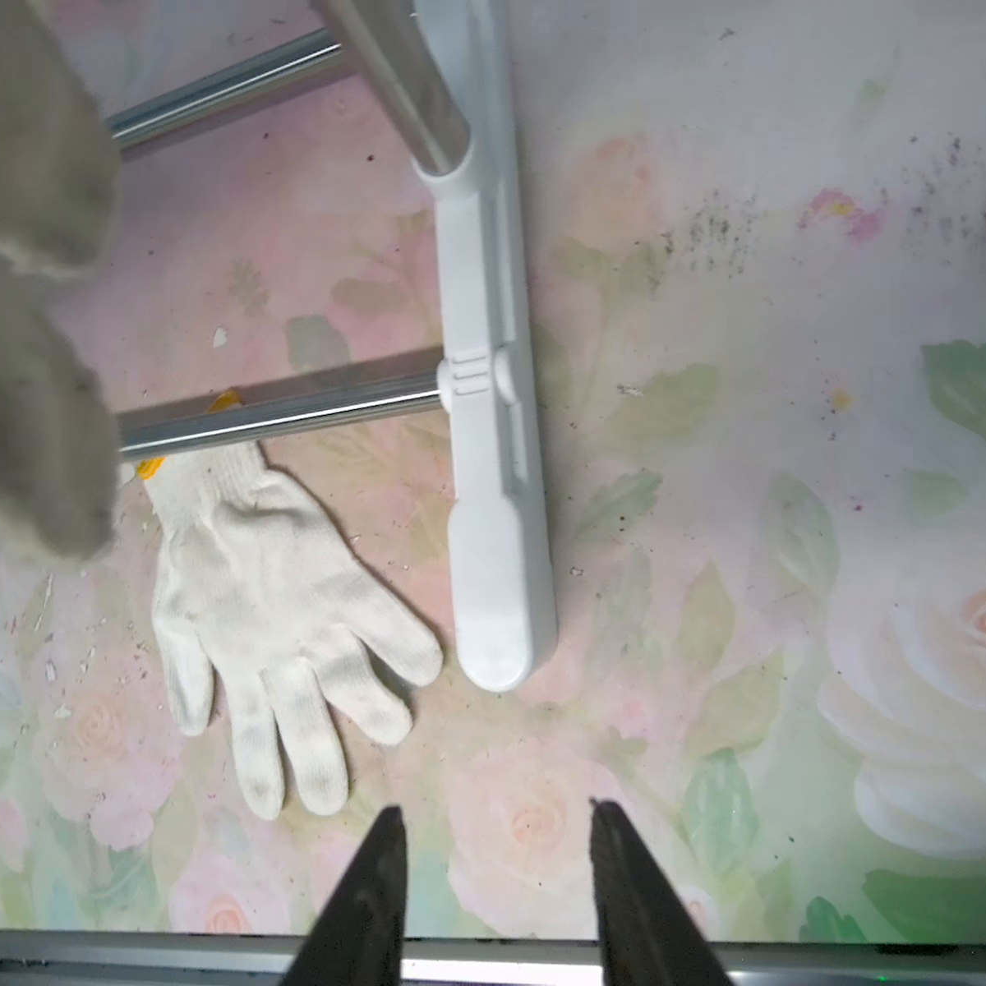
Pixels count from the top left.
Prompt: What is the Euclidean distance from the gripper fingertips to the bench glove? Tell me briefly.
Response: It measures 21.5 centimeters.

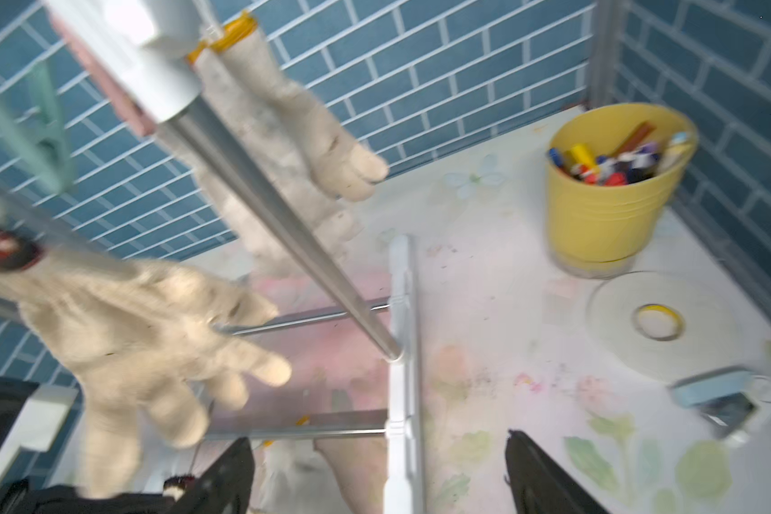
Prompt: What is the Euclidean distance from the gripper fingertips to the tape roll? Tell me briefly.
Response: It measures 39.3 centimeters.

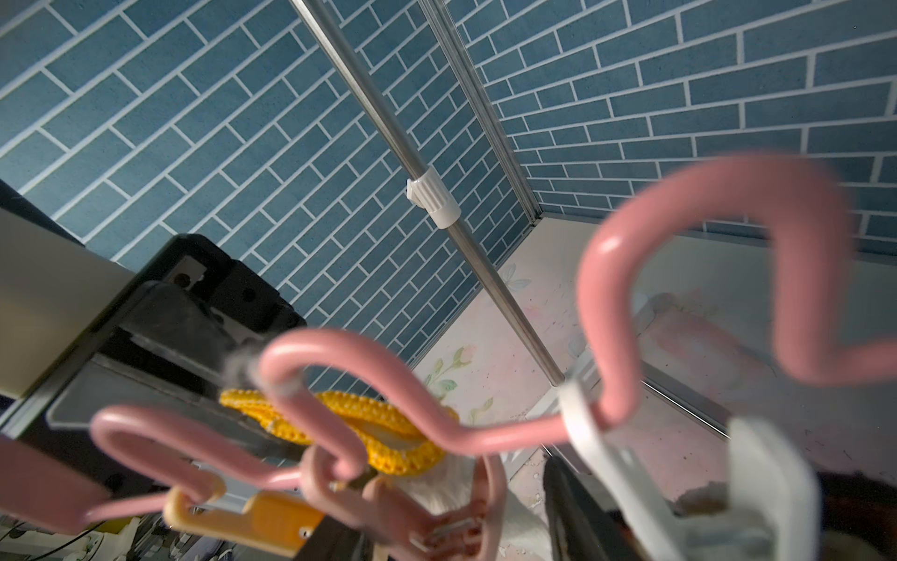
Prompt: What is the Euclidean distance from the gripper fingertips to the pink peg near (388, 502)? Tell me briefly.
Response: It measures 2.2 centimeters.

